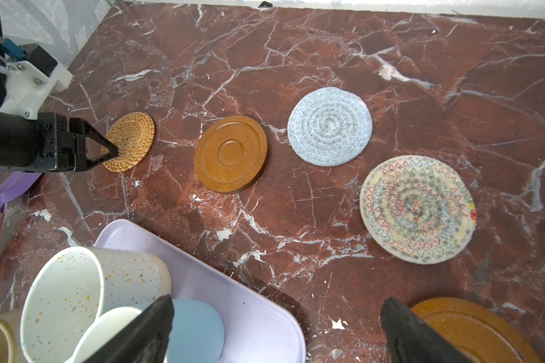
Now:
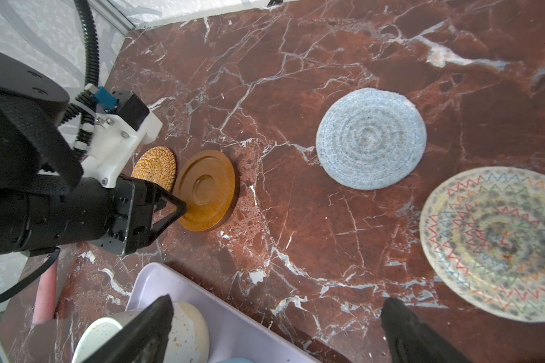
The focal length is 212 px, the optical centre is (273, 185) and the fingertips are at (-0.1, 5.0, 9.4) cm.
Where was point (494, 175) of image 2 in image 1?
[414, 161]
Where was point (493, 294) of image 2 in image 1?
[404, 245]
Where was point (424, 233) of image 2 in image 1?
[362, 200]
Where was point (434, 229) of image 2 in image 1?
[369, 198]
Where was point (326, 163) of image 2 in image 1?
[294, 142]
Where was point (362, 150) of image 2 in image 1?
[324, 135]
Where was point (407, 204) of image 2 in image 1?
[353, 180]
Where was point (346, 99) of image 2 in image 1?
[315, 93]
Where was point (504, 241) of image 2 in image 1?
[415, 207]
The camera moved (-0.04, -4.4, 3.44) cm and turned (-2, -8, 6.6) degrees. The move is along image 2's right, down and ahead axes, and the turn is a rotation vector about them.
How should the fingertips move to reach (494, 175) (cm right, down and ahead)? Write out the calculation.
Same point in image 1: (414, 161)
Lens distortion: small
With the camera's turn undone = (414, 161) rotated by (2, 8, -6.6) degrees = (458, 130)
Parallax in y = 130 - 175 = -45 px
Pixels from centre = 130 - 185 = -55 px
Depth = (focal length * move down - pixels from centre * move ahead) / parallax = (212 * (-4.4) - (-55) * 3.44) / (-45) = (-932.8 - (-189.2)) / (-45) = -743.6 / (-45) = 16.5 cm
Right of the camera = (x - centre x) * depth / focal length = (494 - 273) * 16.5 / 212 = 17.2 cm
Down from the camera = (y - centre y) * depth / focal length = (175 - 185) * 16.5 / 212 = -0.8 cm
Offset = (right, down, depth) - fingertips = (17.2, -0.8, 16.5) - (-0.1, 5.0, 9.4) = (17.3, -5.8, 7.1) cm
Between the fingers? no
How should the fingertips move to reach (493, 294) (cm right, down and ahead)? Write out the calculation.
Same point in image 1: (404, 245)
Lens distortion: small
With the camera's turn undone = (404, 245) rotated by (2, 8, -6.6) degrees = (454, 224)
Parallax in y = 224 - 294 = -70 px
Pixels from centre = 224 - 185 = 39 px
Depth = (focal length * move down - pixels from centre * move ahead) / parallax = (212 * (-4.4) - 39 * 3.44) / (-70) = (-932.8 - 134.16) / (-70) = -1066.96 / (-70) = 15.2 cm
Right of the camera ~ 15.9 cm
Down from the camera ~ 7.4 cm
Offset = (right, down, depth) - fingertips = (15.9, 7.4, 15.2) - (-0.1, 5.0, 9.4) = (16.0, 2.4, 5.8) cm
Between the fingers? no
